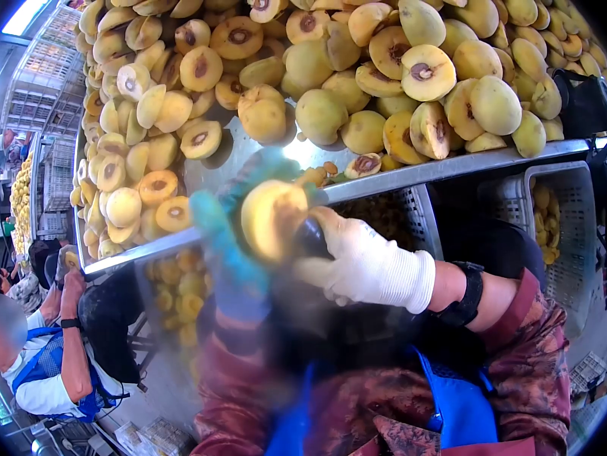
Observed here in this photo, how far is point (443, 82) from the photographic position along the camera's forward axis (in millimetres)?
164

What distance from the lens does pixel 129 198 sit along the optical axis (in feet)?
0.922

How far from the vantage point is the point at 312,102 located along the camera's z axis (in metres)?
0.247

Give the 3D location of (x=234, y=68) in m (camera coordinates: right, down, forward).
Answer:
(-0.104, -0.243, 0.284)

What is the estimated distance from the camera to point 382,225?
606 mm

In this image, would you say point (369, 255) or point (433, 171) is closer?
point (369, 255)

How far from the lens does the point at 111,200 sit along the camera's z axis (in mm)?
269

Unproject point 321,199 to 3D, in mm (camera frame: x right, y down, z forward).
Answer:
(20, -31, 248)

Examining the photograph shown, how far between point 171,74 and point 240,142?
0.588ft

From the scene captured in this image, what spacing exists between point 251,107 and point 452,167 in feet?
0.832

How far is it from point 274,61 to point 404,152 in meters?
0.208

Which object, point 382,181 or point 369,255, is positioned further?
point 382,181

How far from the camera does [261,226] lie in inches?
7.10

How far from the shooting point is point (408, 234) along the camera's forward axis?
564 mm

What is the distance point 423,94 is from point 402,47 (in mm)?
65

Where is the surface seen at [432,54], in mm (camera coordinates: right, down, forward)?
(131, -175, 159)

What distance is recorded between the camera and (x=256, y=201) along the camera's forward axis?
177 mm

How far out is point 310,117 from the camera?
0.252 metres

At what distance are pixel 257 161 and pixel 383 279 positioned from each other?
13.7 centimetres

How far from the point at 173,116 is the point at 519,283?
481 millimetres
